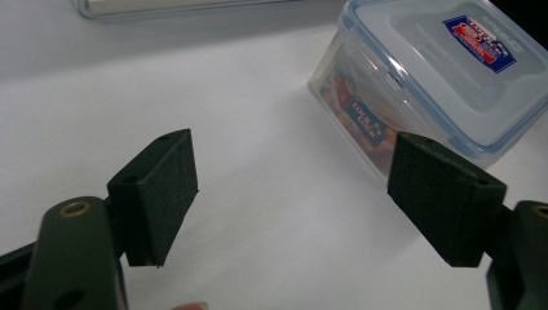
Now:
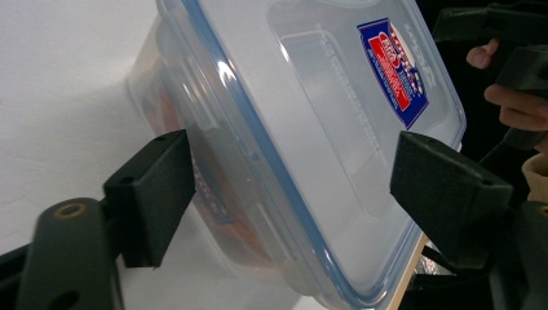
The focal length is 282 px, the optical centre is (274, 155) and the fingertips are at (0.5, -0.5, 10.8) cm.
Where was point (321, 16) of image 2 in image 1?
[417, 19]
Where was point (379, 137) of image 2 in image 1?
[471, 74]
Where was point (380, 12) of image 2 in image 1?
[459, 12]
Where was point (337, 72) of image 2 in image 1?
[434, 44]
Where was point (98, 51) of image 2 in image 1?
[294, 71]
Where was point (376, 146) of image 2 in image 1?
[470, 78]
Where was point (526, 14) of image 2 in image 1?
out of view
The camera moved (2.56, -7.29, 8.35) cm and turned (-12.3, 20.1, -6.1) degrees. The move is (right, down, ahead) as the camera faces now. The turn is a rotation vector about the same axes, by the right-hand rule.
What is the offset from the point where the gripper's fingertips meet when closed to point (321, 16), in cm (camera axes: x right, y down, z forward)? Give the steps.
Match in image 1: (417, 19)
Lens distortion: small
Corrected for the turn = (417, 19) rotated by (12.3, -20.1, 6.1) degrees = (334, -31)
Disparity in y = -31 - 16 = -47 px
Pixels from centre = -31 - 155 = -186 px
Depth = (focal length * move down - pixels from centre * move ahead) / disparity = (282 * (-7.29) - (-186) * 8.35) / (-47) = (-2055.78 - (-1553.1)) / (-47) = -502.68 / (-47) = 10.7 cm
Right of the camera = (x - centre x) * depth / focal length = (321 - 274) * 10.7 / 282 = 1.8 cm
Down from the camera = (y - centre y) * depth / focal length = (16 - 155) * 10.7 / 282 = -5.3 cm
From the fingertips = (right, down, depth) - fingertips = (1.8, -5.3, 10.7) - (0.5, -0.5, 10.8) = (1.3, -4.8, -0.1) cm
Would the fingertips close on that exact spot? no
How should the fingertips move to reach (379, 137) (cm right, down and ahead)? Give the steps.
Match in image 1: (471, 74)
Lens distortion: small
Corrected for the turn = (471, 74) rotated by (12.3, -20.1, 6.1) degrees = (367, 38)
Disparity in y = 38 - 137 = -99 px
Pixels from centre = 38 - 155 = -117 px
Depth = (focal length * move down - pixels from centre * move ahead) / disparity = (282 * (-7.29) - (-117) * 8.35) / (-99) = (-2055.78 - (-976.95)) / (-99) = -1078.83 / (-99) = 10.9 cm
Right of the camera = (x - centre x) * depth / focal length = (379 - 274) * 10.9 / 282 = 4.1 cm
Down from the camera = (y - centre y) * depth / focal length = (137 - 155) * 10.9 / 282 = -0.7 cm
From the fingertips = (right, down, depth) - fingertips = (4.1, -0.7, 10.9) - (0.5, -0.5, 10.8) = (3.6, -0.2, 0.1) cm
Would the fingertips close on that exact spot? maybe
